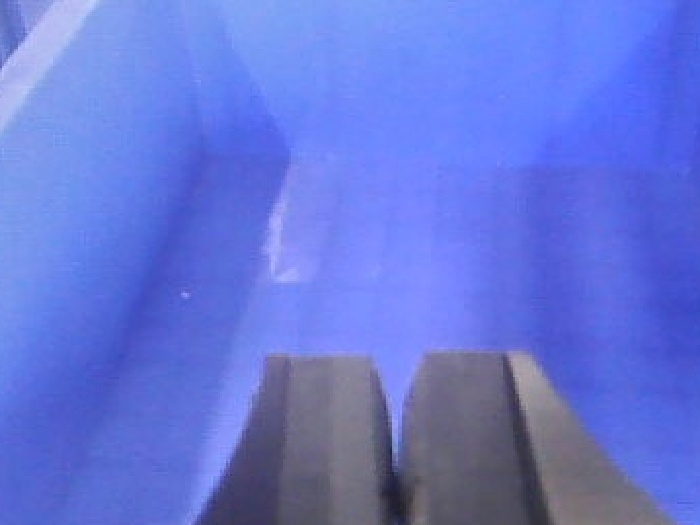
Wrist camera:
From the camera's viewpoint, is pixel (491, 15) closer in than the blue crate at (52, 368)? Answer: No
Tell me how far into the scene pixel (440, 456) sits, measured from the camera. Report lengths in cm. Answer: 9.6 centimeters
How much distance separates the camera from pixel (298, 497) (cm)? Answer: 9.0 centimeters
